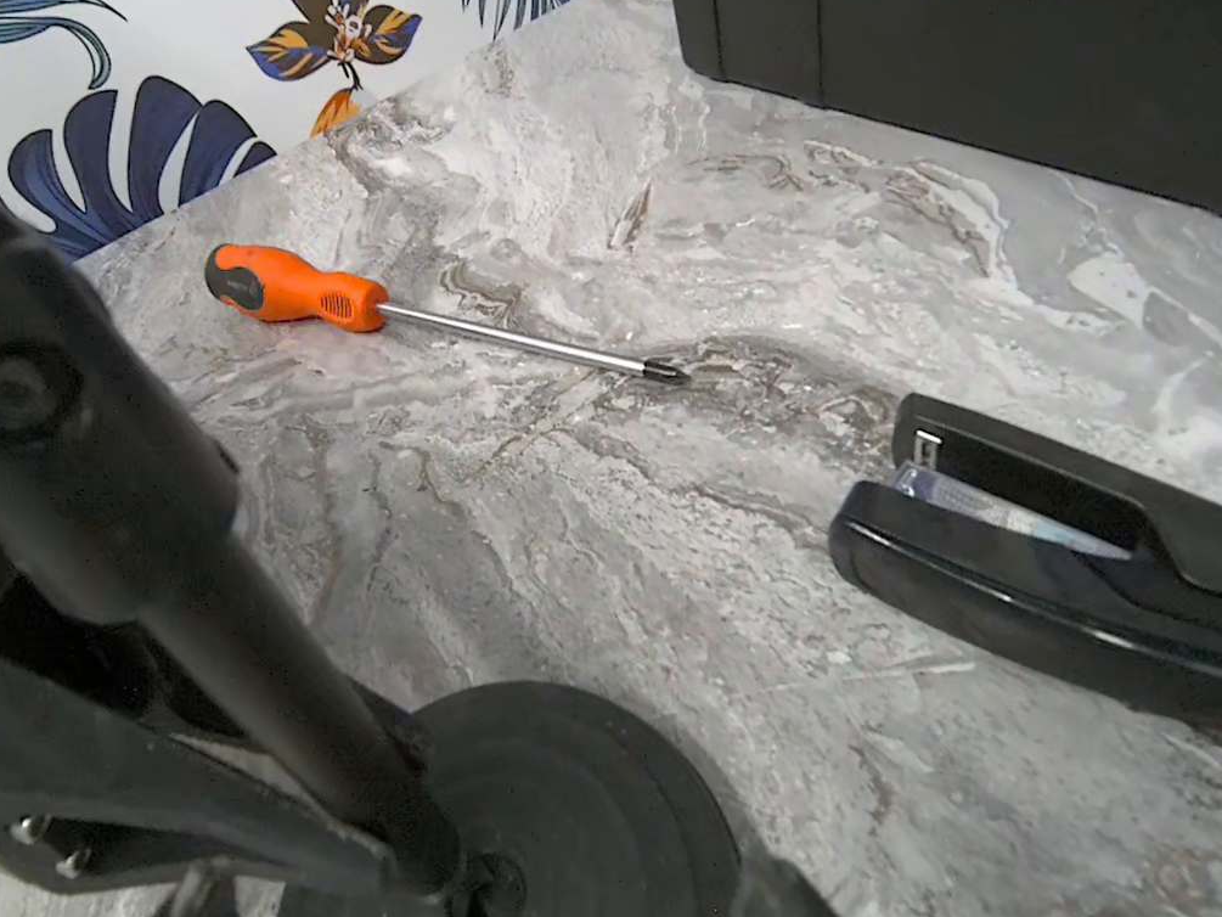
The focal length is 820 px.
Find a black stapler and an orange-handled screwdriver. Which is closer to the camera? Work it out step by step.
Black stapler: pixel (1127, 586), depth ~ 18.0 cm
Orange-handled screwdriver: pixel (268, 282), depth ~ 39.7 cm
Depths: 18.0 < 39.7
Answer: black stapler
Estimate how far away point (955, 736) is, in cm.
19.4
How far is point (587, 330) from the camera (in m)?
0.34
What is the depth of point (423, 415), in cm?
33.3
